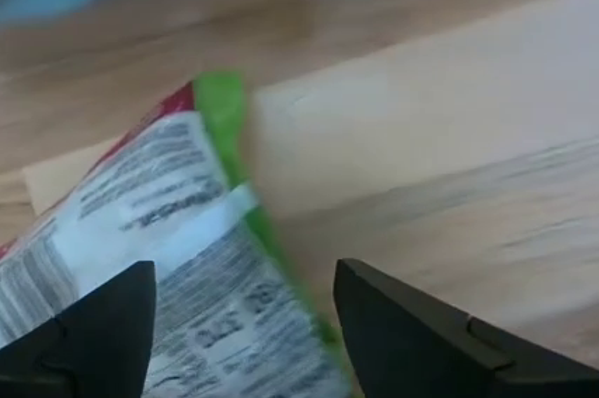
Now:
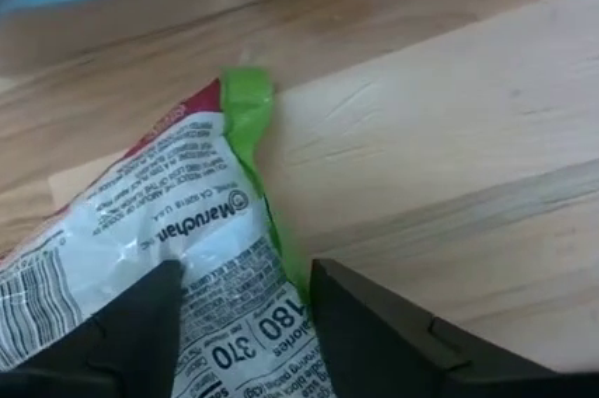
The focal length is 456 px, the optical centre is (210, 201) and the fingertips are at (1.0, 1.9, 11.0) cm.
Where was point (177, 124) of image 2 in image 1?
[155, 123]
